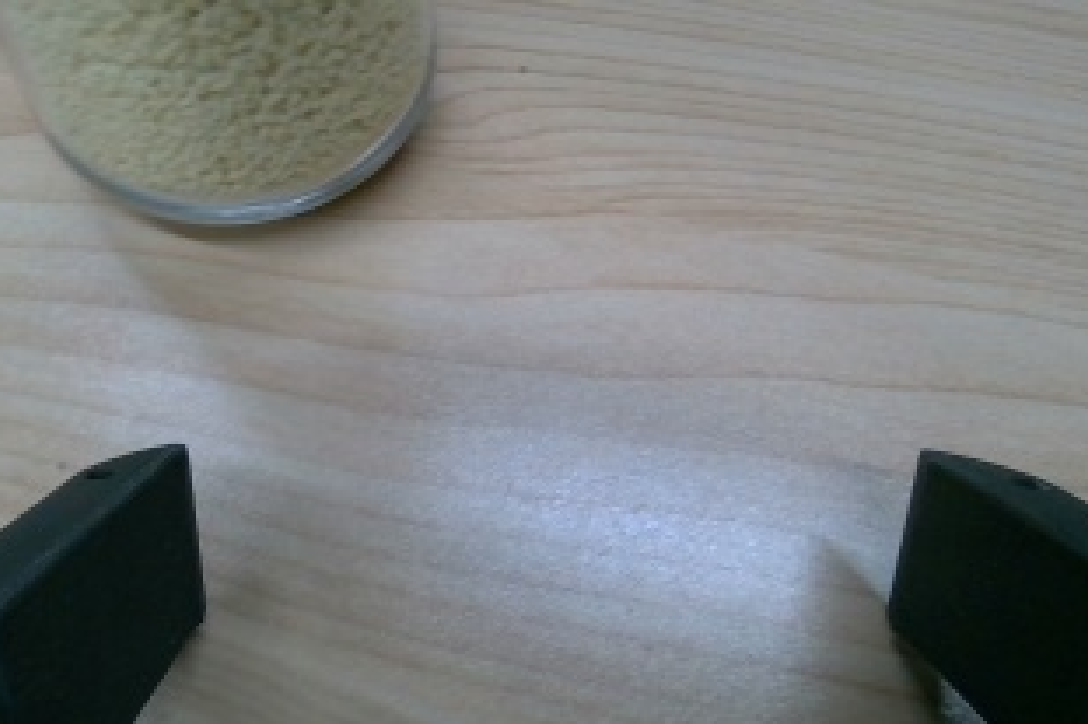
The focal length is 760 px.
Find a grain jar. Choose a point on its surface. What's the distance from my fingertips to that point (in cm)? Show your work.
Where the fingertips would meet: at (538, 463), depth ≈ 11.2 cm
Grain jar: at (222, 96), depth ≈ 6.5 cm
Forward = object depth − fingertip depth = 6.5 − 11.2 = -4.7 cm
Right of the fingertips ≈ -3.1 cm
Down from the fingertips ≈ -3.4 cm
Straight-line distance = √(forward² + right² + down²) = √((-4.7)² + (-3.1)² + (-3.4)²) = 6.6 cm
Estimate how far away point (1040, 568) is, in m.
0.04
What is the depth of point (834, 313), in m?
0.08
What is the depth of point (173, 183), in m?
0.07
